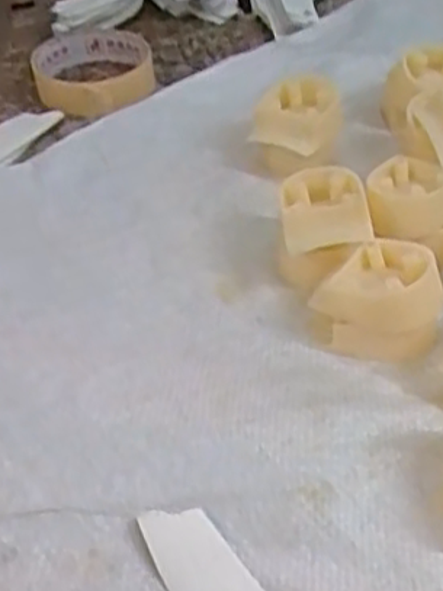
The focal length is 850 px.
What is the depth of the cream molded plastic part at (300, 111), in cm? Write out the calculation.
Endpoints: (253, 116), (340, 116)
Physical size ≈ 5.6 cm
Size in pixels = 340 − 253 = 87 px
Depth = focal length × physical size ÷ size in pixels = 850 × 5.6 ÷ 87 = 54.7 cm
